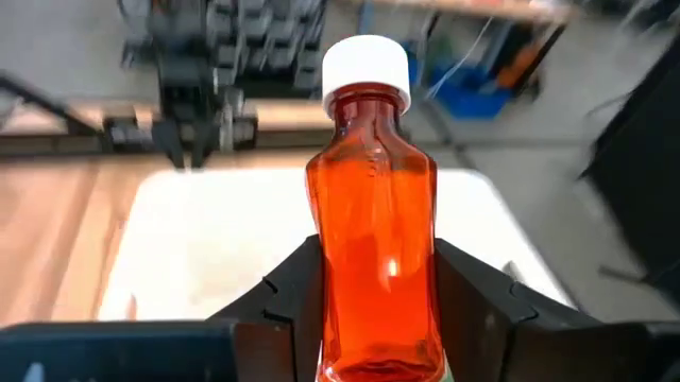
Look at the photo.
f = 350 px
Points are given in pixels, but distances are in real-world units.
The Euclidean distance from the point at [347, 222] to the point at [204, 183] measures 276 mm.
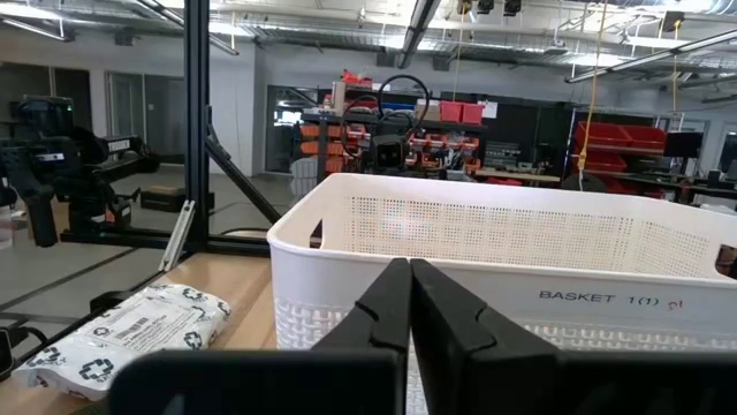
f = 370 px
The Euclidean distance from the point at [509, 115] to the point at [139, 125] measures 4406 mm.
